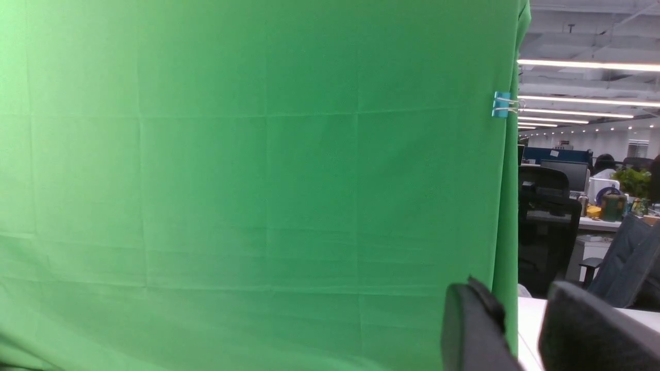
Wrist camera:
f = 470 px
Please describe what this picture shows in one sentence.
A large green cloth fills most of the view, with an office containing chairs, desks and ceiling lights visible to its right and blurry grey gripper fingers in the lower foreground.
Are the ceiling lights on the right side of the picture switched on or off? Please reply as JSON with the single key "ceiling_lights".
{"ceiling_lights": "on"}
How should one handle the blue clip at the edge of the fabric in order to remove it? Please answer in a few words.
Squeeze its wire handles together gently.
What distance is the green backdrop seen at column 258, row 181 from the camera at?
about 0.657 m
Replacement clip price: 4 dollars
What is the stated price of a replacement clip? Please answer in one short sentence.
The stated price of a replacement clip is 4 dollars.
